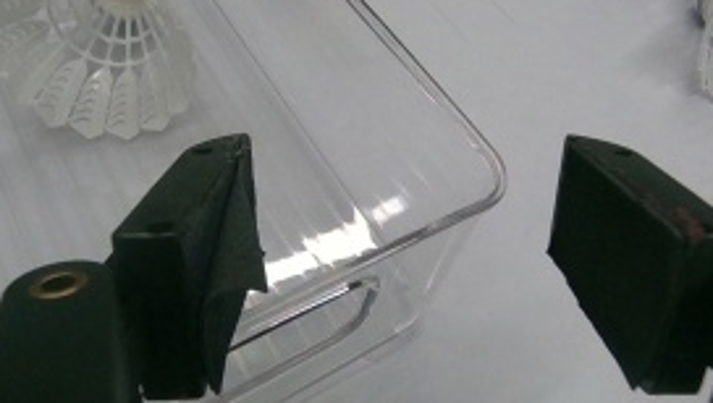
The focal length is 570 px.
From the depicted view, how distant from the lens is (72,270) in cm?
7.7

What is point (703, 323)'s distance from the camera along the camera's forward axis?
0.263 feet

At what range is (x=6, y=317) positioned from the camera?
0.07 metres

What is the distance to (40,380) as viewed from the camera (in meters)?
0.06

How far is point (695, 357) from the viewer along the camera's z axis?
0.269 feet

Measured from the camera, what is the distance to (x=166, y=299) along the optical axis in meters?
0.08

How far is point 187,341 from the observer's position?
0.08m

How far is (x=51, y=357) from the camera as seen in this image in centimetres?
6.3
